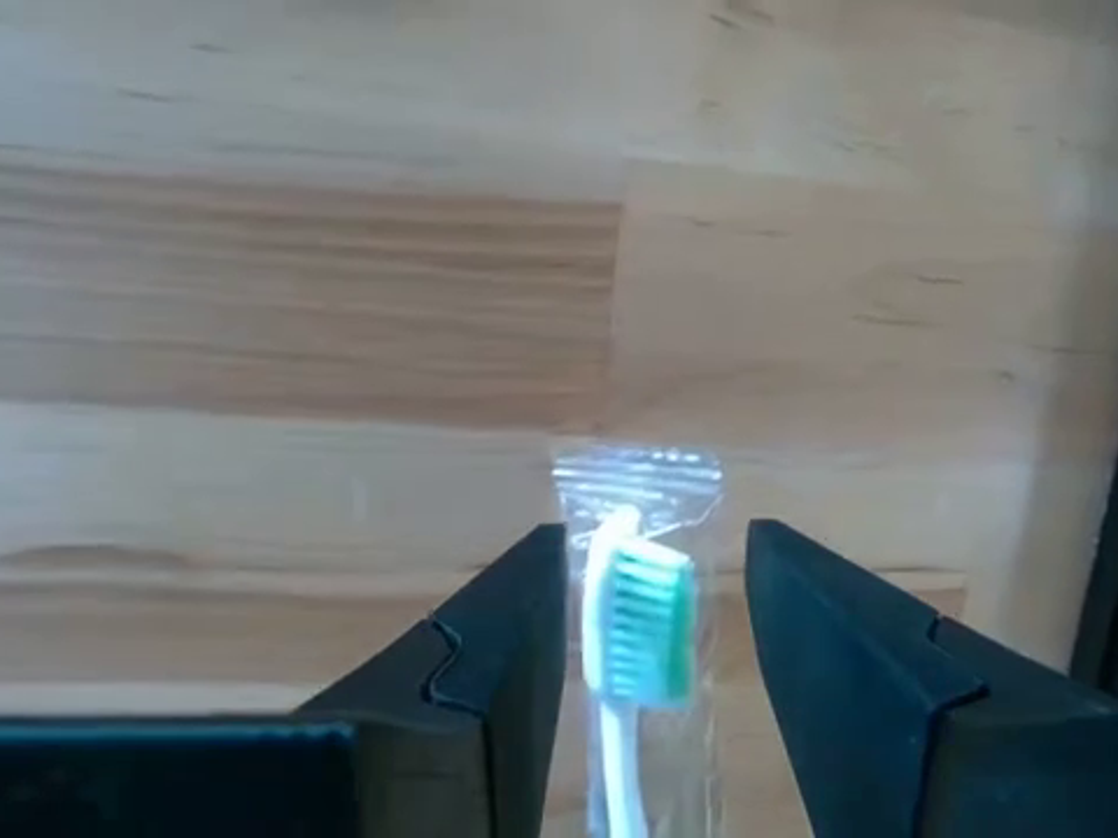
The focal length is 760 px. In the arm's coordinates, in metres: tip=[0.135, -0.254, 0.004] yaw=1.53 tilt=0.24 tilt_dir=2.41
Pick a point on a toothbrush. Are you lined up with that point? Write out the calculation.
Toothbrush: at (637, 573)
Going straight down, the gripper lands at: (642, 509)
Gap right in the picture: about -0.003 m
Gap up in the picture: about -0.008 m
Picture right, in the arm's axes = (cos(yaw), sin(yaw)) = (cos(1.53), sin(1.53)) = (0.041, 0.999)
Picture up, in the arm's axes = (-sin(yaw), cos(yaw)) = (-0.999, 0.041)
Move = gap right * picture right + gap up * picture up = -0.003 * (0.041, 0.999) + (-0.008) * (-0.999, 0.041) = (0.008, -0.003) m
New position = tip + move = (0.135, -0.254) + (0.008, -0.003) = (0.143, -0.257) m
Length of the move = sqrt(0.008^2 + (-0.003)^2) = 0.009 m
Lined up (within 0.02 m)? 0.009 < 0.02, so yes
